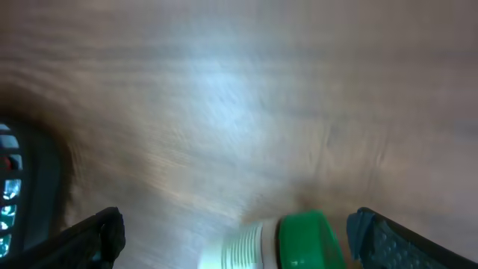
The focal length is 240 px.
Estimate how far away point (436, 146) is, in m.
0.157
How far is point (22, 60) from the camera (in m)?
0.353
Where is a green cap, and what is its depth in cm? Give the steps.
Pixel: (302, 241)
Opposite edges: (275, 239), (337, 239)
Size in the image = 337 − 275 = 62 px
Actual size ≈ 3.8 cm
Depth = focal length × actual size ÷ size in the image = 240 × 3.8 ÷ 62 = 14.7 cm
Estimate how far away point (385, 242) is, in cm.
7.7
